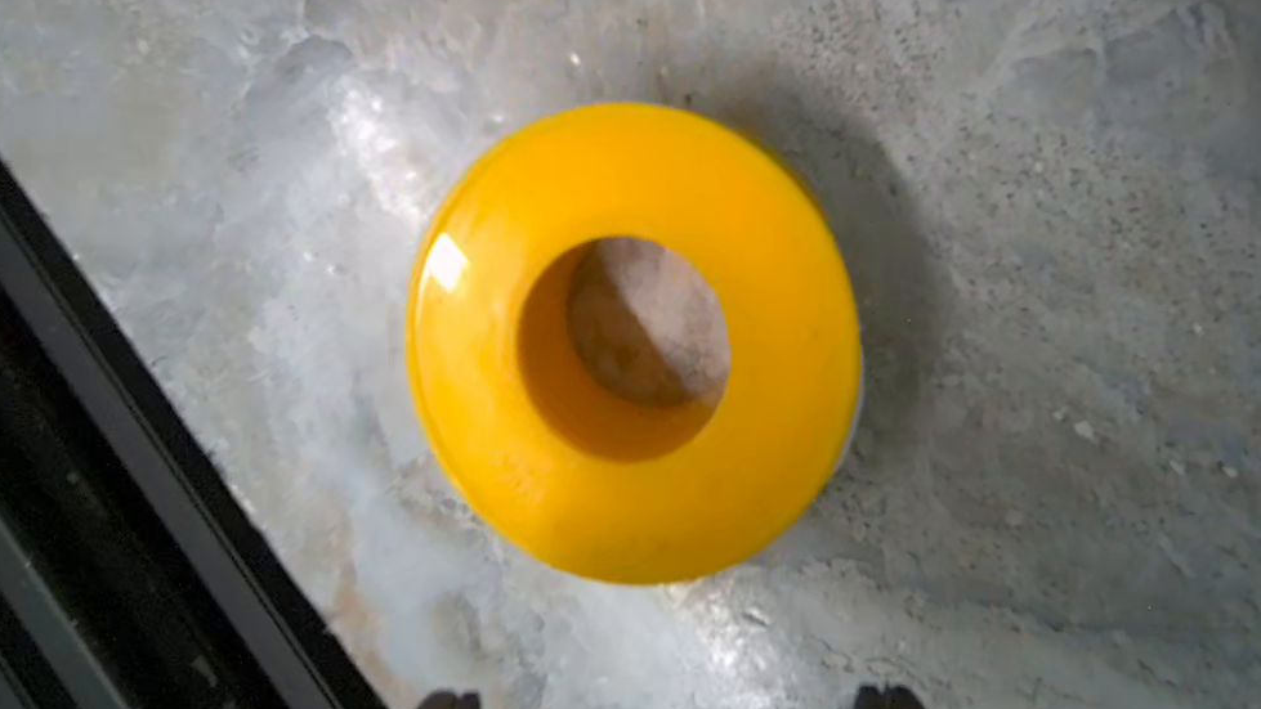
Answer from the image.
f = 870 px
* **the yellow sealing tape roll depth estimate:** 0.111 metres
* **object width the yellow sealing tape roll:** 0.057 metres
